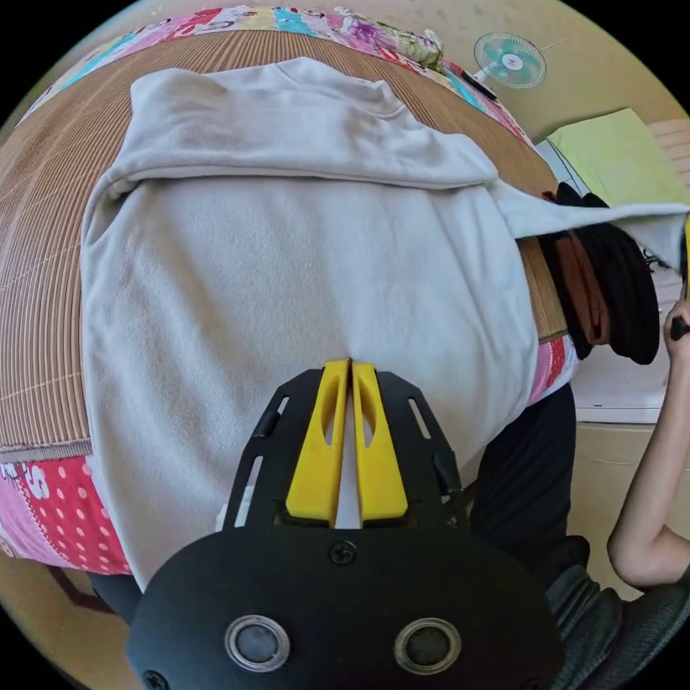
> How far is the spot at pixel (198, 372) from me, looking through this camera, in centimetres?
11.6
> distance the spot at pixel (173, 528) and the spot at pixel (202, 387)
Measure in centimetres.
9.0
> How far is the spot at pixel (173, 528) from where the picture was taken, in centimetres?
9.0
> Can you tell how far the spot at pixel (524, 253) is from the camera, in centimetres?
34.1
> is the spot at pixel (180, 353) closer than 6 centimeters to the camera
(Y/N)
N
> How much farther away does the spot at pixel (513, 372) sit than the spot at pixel (166, 462), in centimetres?
16.0
> What's the depth of the spot at pixel (202, 387) in this frame, in centimetres?
11.6
